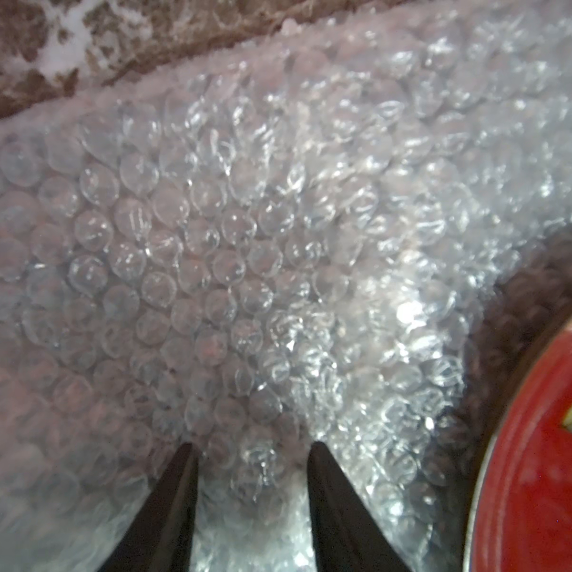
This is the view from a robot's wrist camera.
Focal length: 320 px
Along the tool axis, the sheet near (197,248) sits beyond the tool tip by 0.027 metres.
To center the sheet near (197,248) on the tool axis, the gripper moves 0.016 metres to the left and 0.052 metres up.
